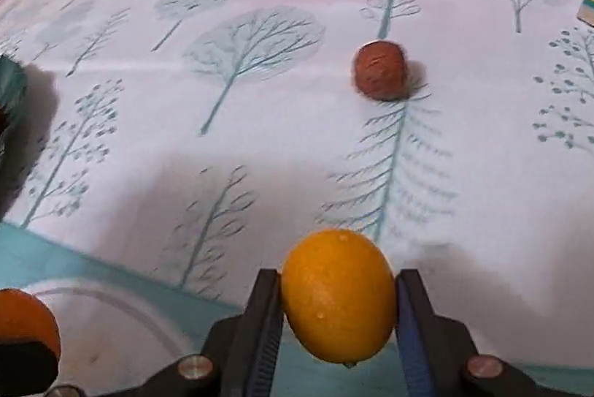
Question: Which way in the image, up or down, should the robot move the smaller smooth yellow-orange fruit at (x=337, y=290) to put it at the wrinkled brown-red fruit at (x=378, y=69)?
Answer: up

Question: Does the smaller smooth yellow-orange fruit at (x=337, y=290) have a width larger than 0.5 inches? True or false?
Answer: True

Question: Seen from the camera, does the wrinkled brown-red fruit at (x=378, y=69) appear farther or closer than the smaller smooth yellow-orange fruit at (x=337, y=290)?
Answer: farther

